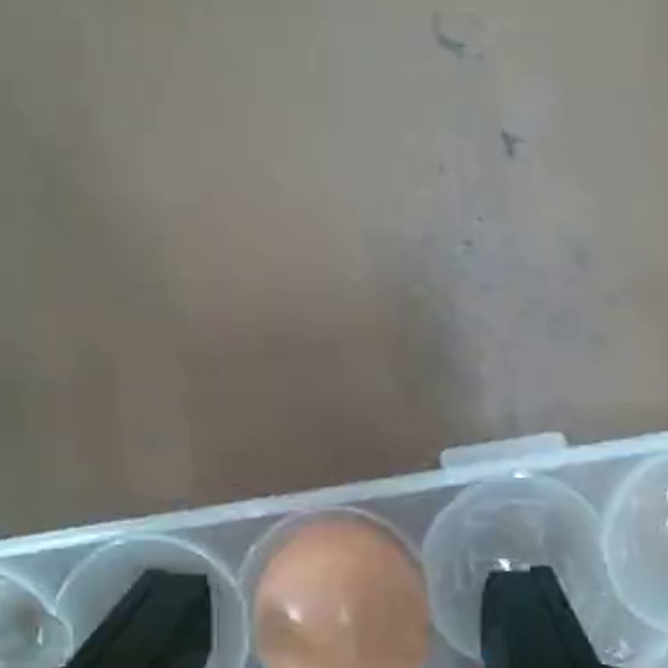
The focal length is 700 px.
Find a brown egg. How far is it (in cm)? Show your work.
Location: (340, 600)
Edges: (254, 620), (428, 620)
Size in pixels = 428 - 254 = 174 px
True size ~ 4.2 cm
Depth = focal length * true size / size in pixels = 700 * 4.2 / 174 = 16.9 cm
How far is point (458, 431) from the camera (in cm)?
20.3
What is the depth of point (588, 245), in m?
0.201
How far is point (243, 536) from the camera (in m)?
0.176
